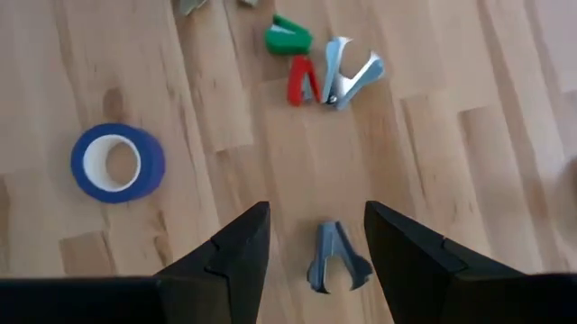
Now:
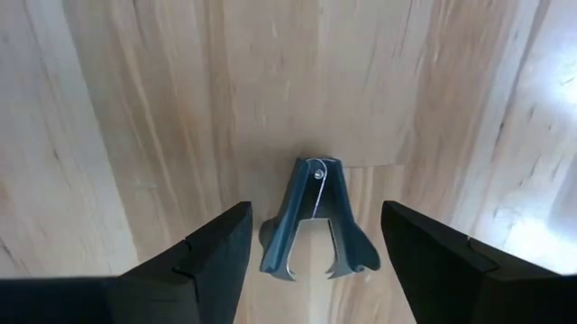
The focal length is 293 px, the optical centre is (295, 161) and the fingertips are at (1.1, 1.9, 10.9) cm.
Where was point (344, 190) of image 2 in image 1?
[346, 237]
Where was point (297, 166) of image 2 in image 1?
[318, 228]
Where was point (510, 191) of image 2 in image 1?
[450, 225]
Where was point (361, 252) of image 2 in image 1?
[363, 269]
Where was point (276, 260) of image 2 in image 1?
[318, 280]
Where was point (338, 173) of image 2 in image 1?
[341, 228]
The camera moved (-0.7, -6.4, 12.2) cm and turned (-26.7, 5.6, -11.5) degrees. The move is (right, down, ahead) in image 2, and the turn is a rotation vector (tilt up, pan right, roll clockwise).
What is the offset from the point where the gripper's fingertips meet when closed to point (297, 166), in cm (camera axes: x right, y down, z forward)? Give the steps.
Match in image 1: (318, 228)
Lens distortion: small
With the camera's turn undone = (318, 228) rotated by (26.7, -5.6, 11.5) degrees = (289, 90)
Disparity in y = 90 - 166 = -76 px
Pixels from centre = 90 - 161 = -71 px
Depth = (focal length × move down - pixels from centre × move ahead) / disparity = (293 × (-6.4) - (-71) × 12.2) / (-76) = (-1875.2 - (-866.2)) / (-76) = -1009 / (-76) = 13.3 cm
Right of the camera = (x - centre x) × depth / focal length = (297 - 295) × 13.3 / 293 = 0.1 cm
Down from the camera = (y - centre y) × depth / focal length = (166 - 161) × 13.3 / 293 = 0.2 cm
From the fingertips = (right, down, depth) - fingertips = (0.1, 0.2, 13.3) - (1.1, 1.9, 10.9) = (-1.0, -1.7, 2.4) cm
Between the fingers? no
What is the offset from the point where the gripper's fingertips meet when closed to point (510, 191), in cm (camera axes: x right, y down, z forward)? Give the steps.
Match in image 1: (450, 225)
Lens distortion: small
With the camera's turn undone = (450, 225) rotated by (26.7, -5.6, 11.5) degrees = (412, 113)
Disparity in x = 412 - 510 = -98 px
Pixels from centre = 412 - 295 = 117 px
Depth = (focal length × move right - pixels from centre × move ahead) / disparity = (293 × (-0.7) - 117 × 12.2) / (-98) = (-205.1 - 1427.4) / (-98) = -1632.5 / (-98) = 16.7 cm
Right of the camera = (x - centre x) × depth / focal length = (510 - 295) × 16.7 / 293 = 12.3 cm
Down from the camera = (y - centre y) × depth / focal length = (191 - 161) × 16.7 / 293 = 1.7 cm
From the fingertips = (right, down, depth) - fingertips = (12.3, 1.7, 16.7) - (1.1, 1.9, 10.9) = (11.2, -0.2, 5.8) cm
Between the fingers? no
